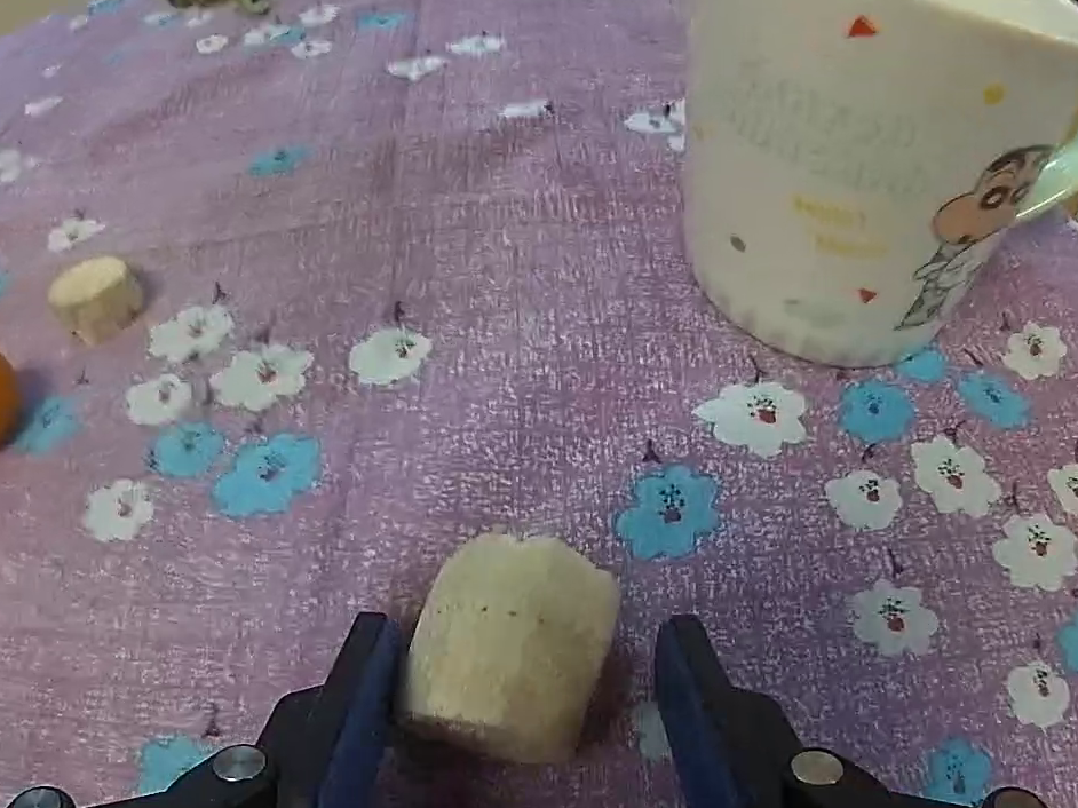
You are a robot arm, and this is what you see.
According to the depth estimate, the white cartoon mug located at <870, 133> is 11.0 cm from the camera.
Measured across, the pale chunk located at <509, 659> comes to 3.1 cm.
